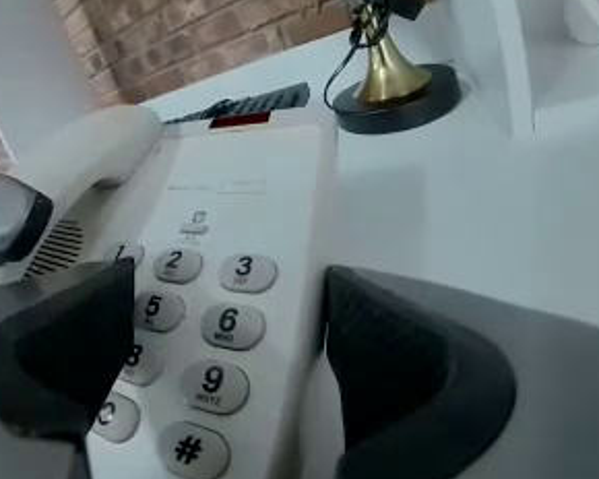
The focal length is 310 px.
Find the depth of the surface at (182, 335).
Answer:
10.1 cm
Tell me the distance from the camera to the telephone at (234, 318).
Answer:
11.3 cm
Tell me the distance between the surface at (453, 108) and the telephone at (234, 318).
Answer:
25.9 cm
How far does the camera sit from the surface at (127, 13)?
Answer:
46.6 cm
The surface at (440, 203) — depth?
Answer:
19.8 cm
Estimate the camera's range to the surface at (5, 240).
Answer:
6.5 cm
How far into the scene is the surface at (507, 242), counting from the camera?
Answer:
16.2 cm
